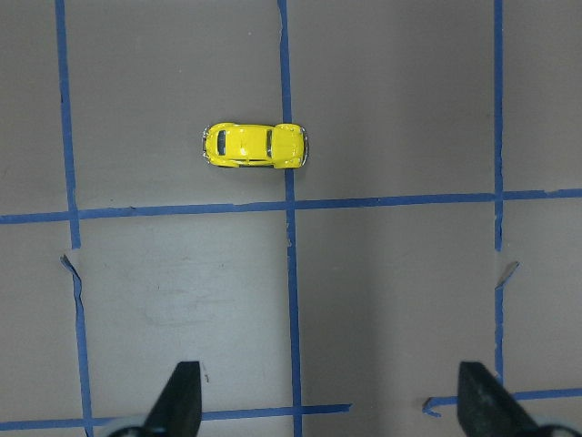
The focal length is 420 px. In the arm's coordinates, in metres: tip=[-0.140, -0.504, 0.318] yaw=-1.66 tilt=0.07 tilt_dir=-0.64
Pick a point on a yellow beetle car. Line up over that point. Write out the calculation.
Yellow beetle car: at (231, 145)
Where the gripper would land: (294, 258)
Gap right in the picture ≈ -0.065 m
Gap up in the picture ≈ 0.125 m
Picture right, in the arm's axes = (cos(yaw), sin(yaw)) = (cos(-1.66), sin(-1.66)) = (-0.089, -0.996)
Picture up, in the arm's axes = (-sin(yaw), cos(yaw)) = (0.996, -0.089)
Move = gap right × picture right + gap up × picture up = -0.065 × (-0.089, -0.996) + 0.125 × (0.996, -0.089) = (0.130, 0.054) m
New position = tip + move = (-0.140, -0.504) + (0.130, 0.054) = (-0.010, -0.450) m
Distance to move = √(0.130² + 0.054²) = 0.141 m
Lined up to begin with (within 0.02 m)? 0.141 ≥ 0.02, so no
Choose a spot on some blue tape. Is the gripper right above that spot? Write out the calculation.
Blue tape: at (71, 181)
Where the gripper would land: (294, 258)
Gap right in the picture ≈ -0.245 m
Gap up in the picture ≈ 0.089 m
Picture right, in the arm's axes = (cos(yaw), sin(yaw)) = (cos(-1.66), sin(-1.66)) = (-0.089, -0.996)
Picture up, in the arm's axes = (-sin(yaw), cos(yaw)) = (0.996, -0.089)
Move = gap right × picture right + gap up × picture up = -0.245 × (-0.089, -0.996) + 0.089 × (0.996, -0.089) = (0.110, 0.236) m
New position = tip + move = (-0.140, -0.504) + (0.110, 0.236) = (-0.030, -0.268) m
Distance to move = √(0.110² + 0.236²) = 0.260 m
Lined up (within 0.02 m)? 0.260 ≥ 0.02, so no
